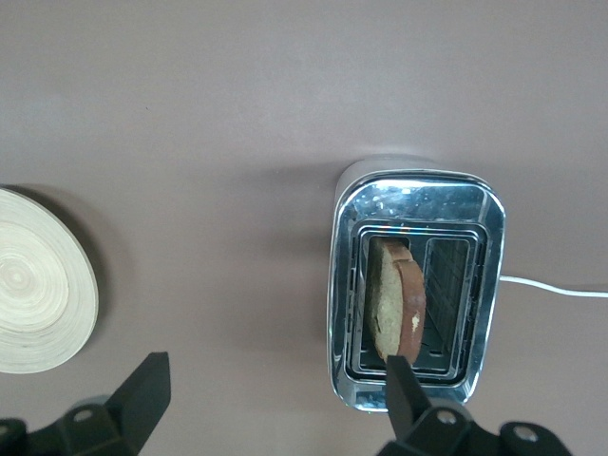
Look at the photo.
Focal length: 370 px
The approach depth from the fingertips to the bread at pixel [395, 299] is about 14.2 cm.
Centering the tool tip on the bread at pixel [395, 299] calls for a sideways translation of 8.7 cm right.
